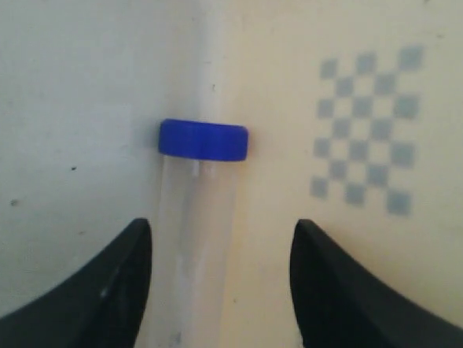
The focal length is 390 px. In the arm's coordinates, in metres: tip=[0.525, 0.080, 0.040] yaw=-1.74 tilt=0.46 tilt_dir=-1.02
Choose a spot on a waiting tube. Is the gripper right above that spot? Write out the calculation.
Waiting tube: at (203, 140)
Spot straight below the gripper: (195, 221)
Offset right in the picture ~ -0.003 m
Offset up in the picture ~ 0.032 m
Picture right, in the arm's axes = (cos(yaw), sin(yaw)) = (cos(-1.74), sin(-1.74)) = (-0.168, -0.986)
Picture up, in the arm's axes = (-sin(yaw), cos(yaw)) = (0.986, -0.168)
Move = offset right * picture right + offset up * picture up = -0.003 * (-0.168, -0.986) + 0.032 * (0.986, -0.168) = (0.032, -0.002) m
New position = tip + move = (0.525, 0.080) + (0.032, -0.002) = (0.557, 0.078) m
Length of the move = sqrt(0.032**2 + (-0.002)**2) = 0.032 m
Lined up (within 0.02 m)? 0.032 >= 0.02, so no
